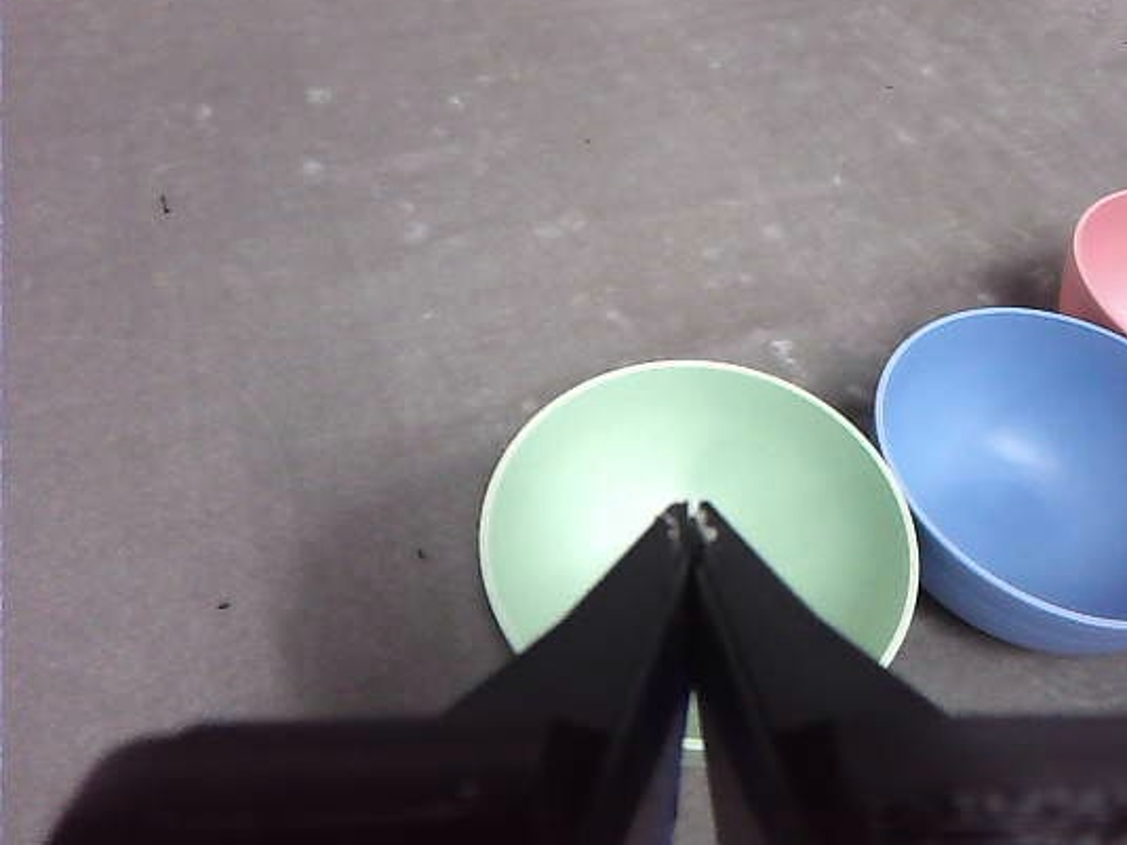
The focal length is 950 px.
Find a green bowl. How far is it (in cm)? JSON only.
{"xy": [639, 439], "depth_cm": 38.6}
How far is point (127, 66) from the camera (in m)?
0.593
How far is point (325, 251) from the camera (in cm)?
50.1
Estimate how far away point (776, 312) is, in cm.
50.6
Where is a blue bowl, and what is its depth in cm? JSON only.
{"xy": [1083, 492], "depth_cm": 41.9}
